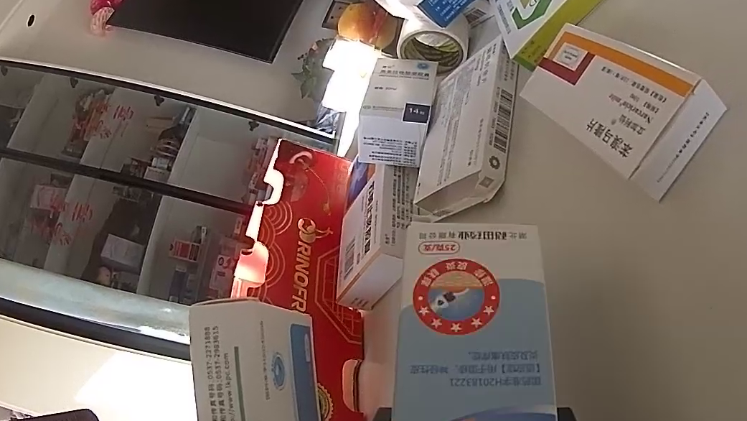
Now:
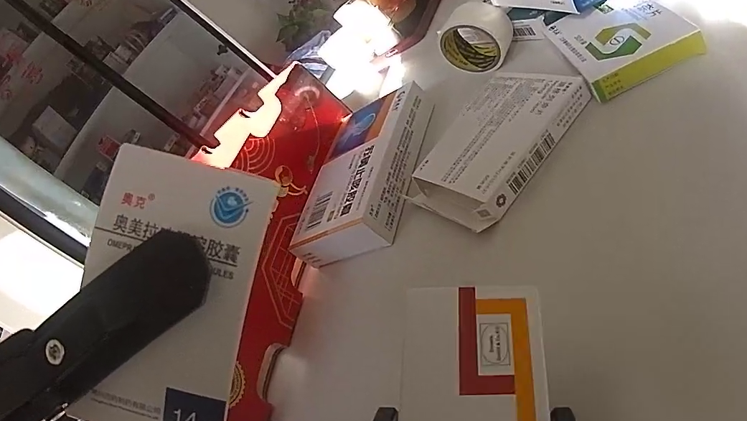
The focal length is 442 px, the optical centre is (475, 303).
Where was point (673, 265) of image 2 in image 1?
[657, 205]
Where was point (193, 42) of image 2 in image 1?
[223, 129]
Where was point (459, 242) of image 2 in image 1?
hidden
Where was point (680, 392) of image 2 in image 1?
[691, 350]
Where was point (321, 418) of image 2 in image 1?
out of view
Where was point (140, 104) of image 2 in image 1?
[195, 201]
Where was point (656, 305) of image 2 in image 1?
[649, 257]
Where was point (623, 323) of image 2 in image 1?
[620, 287]
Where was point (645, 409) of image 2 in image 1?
[659, 378]
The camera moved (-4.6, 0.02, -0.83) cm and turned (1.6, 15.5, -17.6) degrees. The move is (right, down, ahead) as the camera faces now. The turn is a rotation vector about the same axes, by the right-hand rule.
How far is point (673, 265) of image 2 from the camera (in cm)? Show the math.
Same point in image 1: (657, 205)
Lens distortion: too large to triangulate
Estimated depth: about 15.3 cm
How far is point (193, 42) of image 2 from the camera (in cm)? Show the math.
Same point in image 1: (223, 129)
Lens distortion: too large to triangulate
Estimated depth: about 136.4 cm
